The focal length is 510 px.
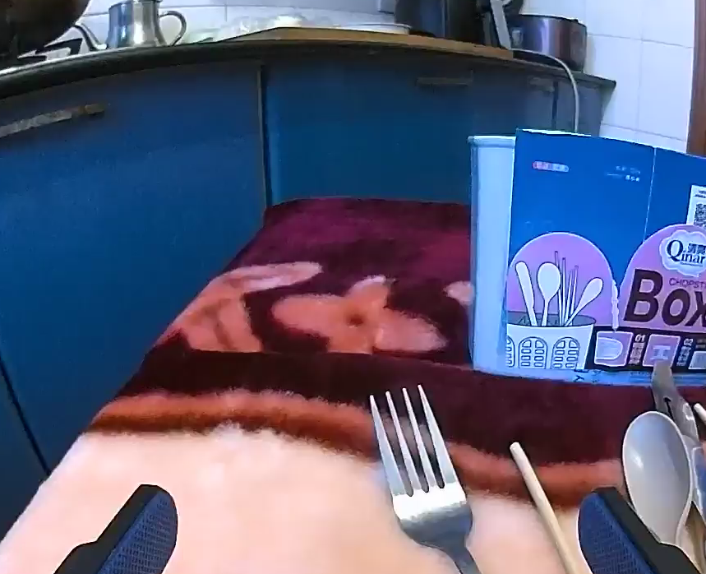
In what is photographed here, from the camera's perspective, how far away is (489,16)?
109.2cm

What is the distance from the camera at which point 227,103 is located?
57.0 cm

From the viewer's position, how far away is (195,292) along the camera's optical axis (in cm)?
60.9

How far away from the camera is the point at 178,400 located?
0.228m

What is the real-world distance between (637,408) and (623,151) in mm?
119

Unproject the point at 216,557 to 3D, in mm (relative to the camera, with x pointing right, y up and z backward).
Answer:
(-47, -88, -146)

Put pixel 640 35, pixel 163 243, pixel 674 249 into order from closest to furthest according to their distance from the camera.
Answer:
1. pixel 674 249
2. pixel 163 243
3. pixel 640 35

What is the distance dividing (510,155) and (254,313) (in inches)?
7.17

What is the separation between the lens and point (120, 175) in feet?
1.640

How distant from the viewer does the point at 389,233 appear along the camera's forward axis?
0.441m

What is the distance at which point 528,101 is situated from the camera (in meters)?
1.058

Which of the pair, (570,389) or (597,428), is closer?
(597,428)

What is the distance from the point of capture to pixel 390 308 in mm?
310

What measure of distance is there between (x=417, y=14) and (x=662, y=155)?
44.84 inches

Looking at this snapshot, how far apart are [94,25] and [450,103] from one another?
28.20 inches

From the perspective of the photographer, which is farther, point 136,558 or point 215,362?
point 215,362

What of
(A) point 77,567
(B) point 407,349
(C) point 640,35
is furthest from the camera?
(C) point 640,35

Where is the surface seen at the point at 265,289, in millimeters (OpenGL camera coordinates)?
(-58, -1, -337)

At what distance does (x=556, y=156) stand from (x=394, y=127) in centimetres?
60.8

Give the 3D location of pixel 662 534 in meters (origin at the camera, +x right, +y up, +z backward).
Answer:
(0.105, -0.081, -0.134)

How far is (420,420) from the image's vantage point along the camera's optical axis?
207 mm

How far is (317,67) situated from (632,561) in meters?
0.679
